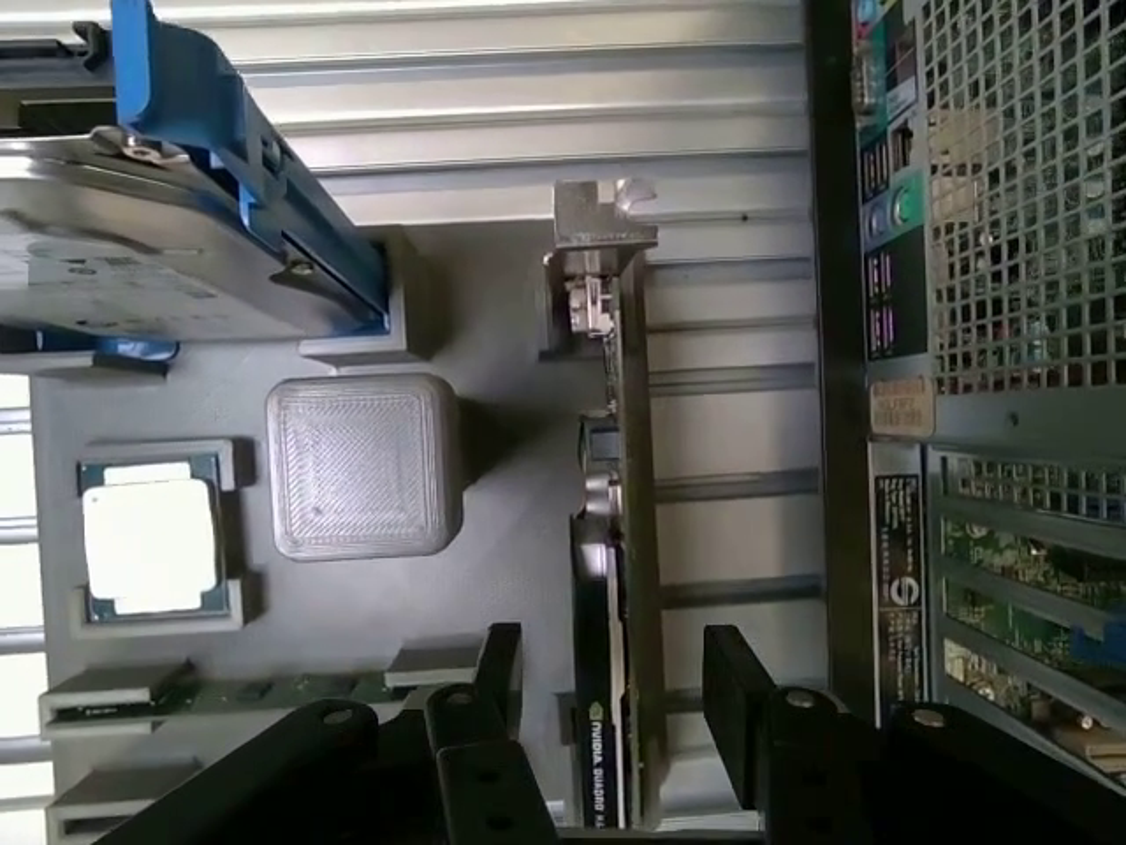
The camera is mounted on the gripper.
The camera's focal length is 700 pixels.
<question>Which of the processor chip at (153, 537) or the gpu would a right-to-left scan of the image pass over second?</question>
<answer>The processor chip.</answer>
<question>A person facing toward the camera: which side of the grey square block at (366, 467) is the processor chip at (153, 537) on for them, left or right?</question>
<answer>Right.</answer>
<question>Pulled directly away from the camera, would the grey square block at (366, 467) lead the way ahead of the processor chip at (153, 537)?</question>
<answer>No.</answer>
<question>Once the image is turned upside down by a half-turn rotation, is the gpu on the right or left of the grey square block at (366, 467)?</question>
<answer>Left.</answer>
